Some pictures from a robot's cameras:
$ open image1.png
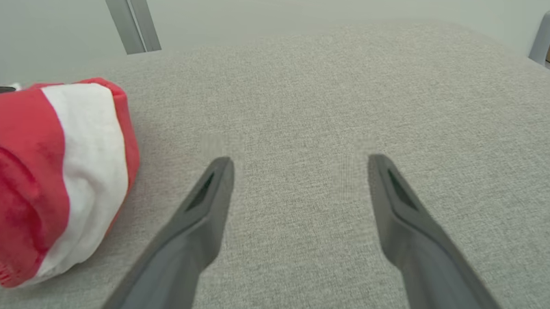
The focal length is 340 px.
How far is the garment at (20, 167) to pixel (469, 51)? Straight line: 41.5 cm.
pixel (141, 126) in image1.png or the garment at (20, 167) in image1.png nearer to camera The garment at (20, 167) in image1.png sits closer.
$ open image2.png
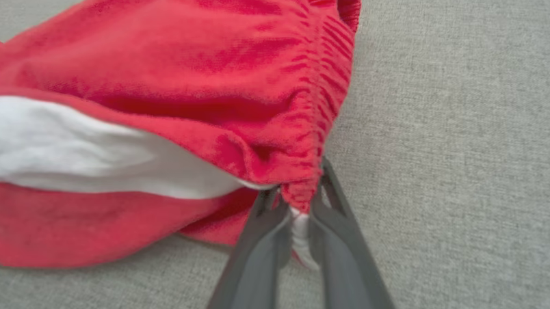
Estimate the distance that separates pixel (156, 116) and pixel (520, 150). About 14.1 cm, straight-line.
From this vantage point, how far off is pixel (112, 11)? It's 12.1 cm away.
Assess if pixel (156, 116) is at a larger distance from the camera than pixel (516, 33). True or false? False.
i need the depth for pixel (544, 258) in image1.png I'd estimate 17.6 cm.
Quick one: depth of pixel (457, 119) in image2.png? It's about 14.8 cm away.
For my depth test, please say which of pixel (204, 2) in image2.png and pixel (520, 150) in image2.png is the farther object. I think pixel (520, 150) in image2.png.
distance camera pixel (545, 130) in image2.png Roughly 13.8 cm.
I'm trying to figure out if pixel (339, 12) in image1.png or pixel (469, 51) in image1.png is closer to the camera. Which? Closer: pixel (469, 51) in image1.png
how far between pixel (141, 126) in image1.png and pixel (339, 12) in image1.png 59.0 cm or so.
